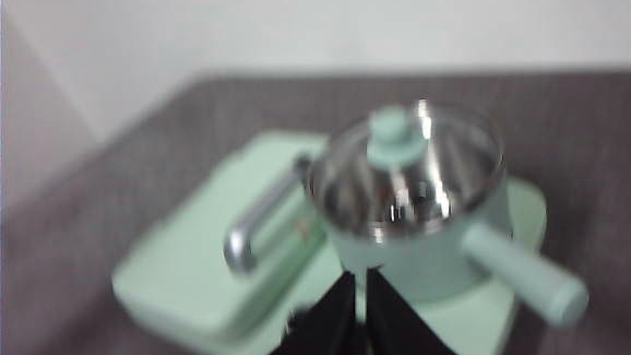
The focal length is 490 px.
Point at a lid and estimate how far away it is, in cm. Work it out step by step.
Location: (406, 169)
Edge pixels: (324, 217), (489, 122)
Size in pixels = √((489 − 324)² + (217 − 122)²) = 190 px
Real size ≈ 15.2 cm
Depth = focal length × real size ÷ size in pixels = 490 × 15.2 ÷ 190 = 39.2 cm
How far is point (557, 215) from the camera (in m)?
0.500
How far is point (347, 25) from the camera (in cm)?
83.2
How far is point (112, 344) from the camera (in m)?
0.527
